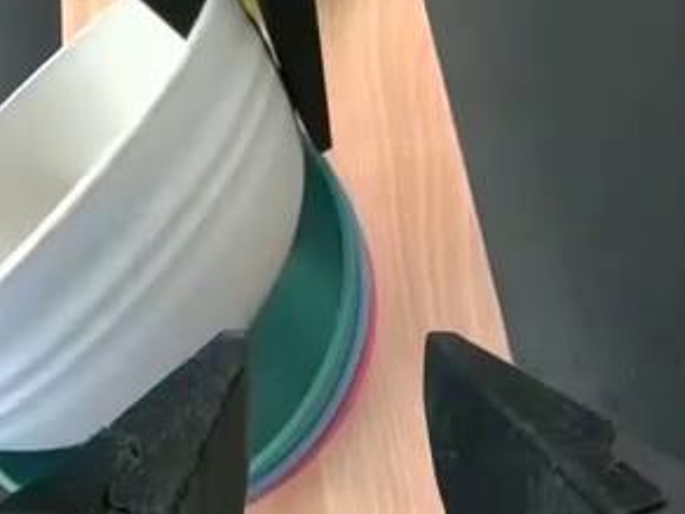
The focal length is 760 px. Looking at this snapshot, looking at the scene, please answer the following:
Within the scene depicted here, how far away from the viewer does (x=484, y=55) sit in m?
0.420

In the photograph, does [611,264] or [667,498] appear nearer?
[667,498]

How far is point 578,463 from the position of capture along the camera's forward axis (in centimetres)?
7.0

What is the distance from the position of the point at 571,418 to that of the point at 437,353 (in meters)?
0.025

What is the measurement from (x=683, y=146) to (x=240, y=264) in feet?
0.959

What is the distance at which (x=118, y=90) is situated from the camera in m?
0.255

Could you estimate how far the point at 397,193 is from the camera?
0.358m

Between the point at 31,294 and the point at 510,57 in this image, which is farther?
the point at 510,57

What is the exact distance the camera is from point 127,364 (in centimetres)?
16.5

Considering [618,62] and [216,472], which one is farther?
[618,62]

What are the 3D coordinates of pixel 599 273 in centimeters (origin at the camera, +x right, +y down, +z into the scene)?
(12.1, 0.7, 37.6)

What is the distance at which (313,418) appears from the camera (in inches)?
9.36

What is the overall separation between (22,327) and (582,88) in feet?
1.101

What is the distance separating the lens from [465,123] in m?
0.409

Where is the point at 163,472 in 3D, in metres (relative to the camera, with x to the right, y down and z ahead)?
(-0.016, 0.019, 0.065)

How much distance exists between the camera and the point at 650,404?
13.99 inches

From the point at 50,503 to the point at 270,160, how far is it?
12.7 cm
